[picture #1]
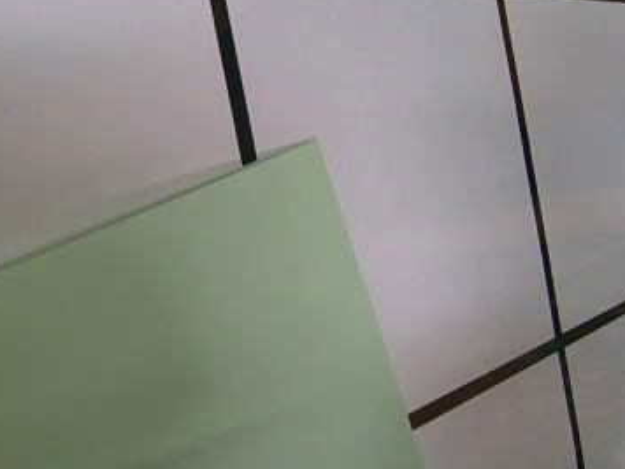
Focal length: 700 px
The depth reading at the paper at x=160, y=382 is 11.3 centimetres.
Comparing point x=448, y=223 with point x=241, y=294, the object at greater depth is point x=448, y=223.
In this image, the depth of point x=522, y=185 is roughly 19.8 centimetres.
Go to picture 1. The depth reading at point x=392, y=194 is 16.0 centimetres.
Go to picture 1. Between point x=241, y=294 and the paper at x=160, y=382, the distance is 2.3 centimetres.
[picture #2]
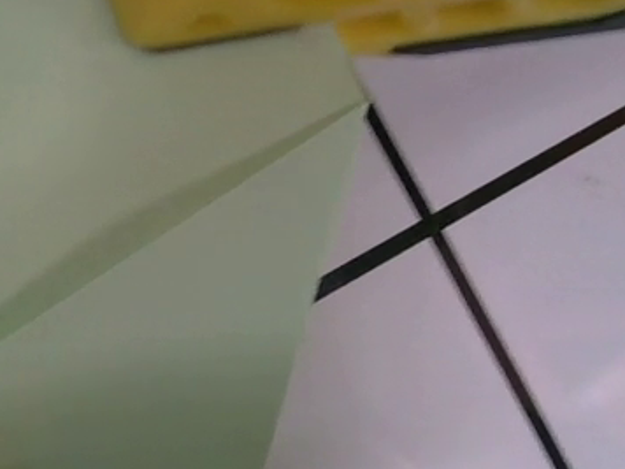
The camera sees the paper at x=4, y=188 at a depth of 9.1 centimetres.
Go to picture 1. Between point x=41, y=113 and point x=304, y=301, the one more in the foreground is point x=41, y=113.
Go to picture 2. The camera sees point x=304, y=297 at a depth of 8.9 centimetres.
